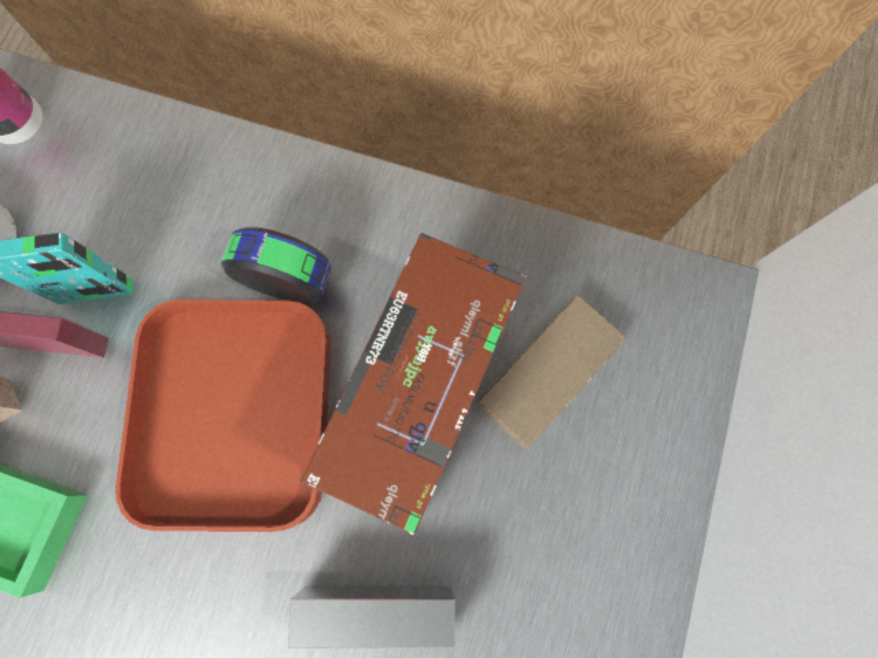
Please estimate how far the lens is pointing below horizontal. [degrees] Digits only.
76

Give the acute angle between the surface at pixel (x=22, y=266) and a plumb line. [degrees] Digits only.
0

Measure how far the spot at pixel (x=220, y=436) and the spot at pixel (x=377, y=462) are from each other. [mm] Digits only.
203

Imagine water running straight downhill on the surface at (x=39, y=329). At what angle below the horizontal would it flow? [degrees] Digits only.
1

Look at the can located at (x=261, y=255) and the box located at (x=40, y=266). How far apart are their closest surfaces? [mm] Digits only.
93

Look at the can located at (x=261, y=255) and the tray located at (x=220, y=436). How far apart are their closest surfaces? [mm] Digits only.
4

